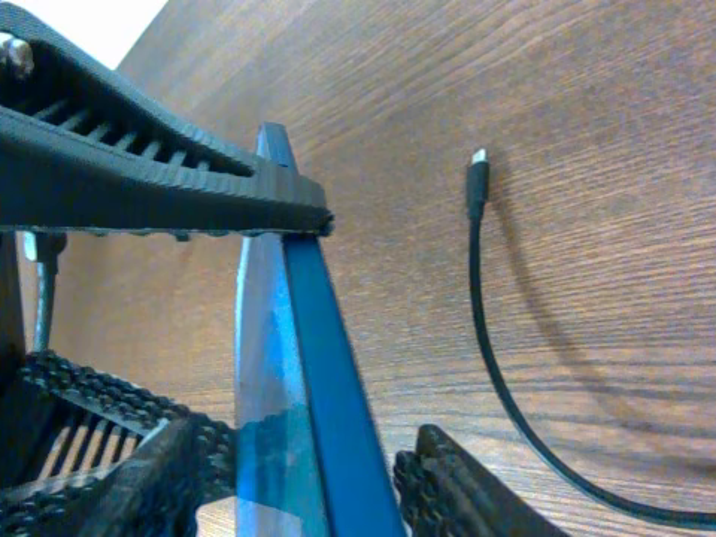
- If I'm looking through this camera, how far away is the phone at (305,343)?
- 7.5 centimetres
- Which one is closer up, point (661,184) or point (5,260)?
- Point (5,260)
- Depth estimate for point (322,309), please.
- 8.0 centimetres
- Can you tell how far point (63,464) is from the camera?
- 12.3 centimetres
